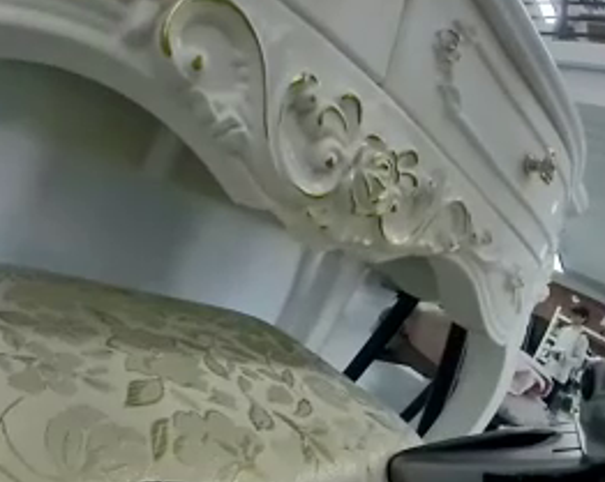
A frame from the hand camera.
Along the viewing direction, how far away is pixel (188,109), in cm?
Looks like 12.3 cm.
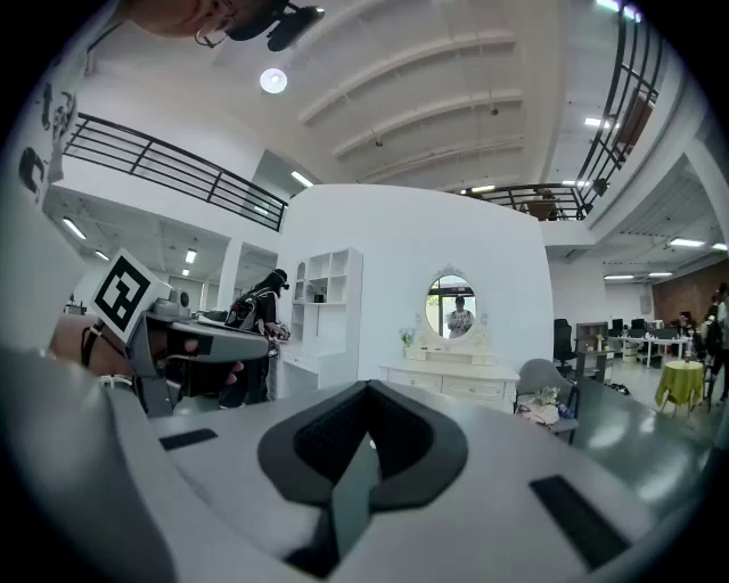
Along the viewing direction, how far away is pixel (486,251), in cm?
Looks like 144.5 cm.
